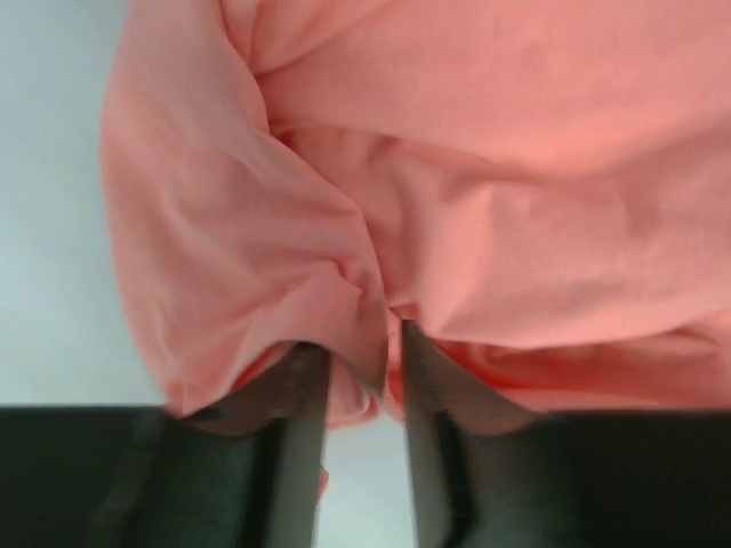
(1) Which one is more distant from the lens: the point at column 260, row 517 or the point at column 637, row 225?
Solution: point at column 637, row 225
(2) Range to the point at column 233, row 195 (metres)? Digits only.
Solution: 0.154
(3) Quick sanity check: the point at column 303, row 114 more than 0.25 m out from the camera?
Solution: no
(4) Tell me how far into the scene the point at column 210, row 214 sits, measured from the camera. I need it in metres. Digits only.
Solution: 0.157
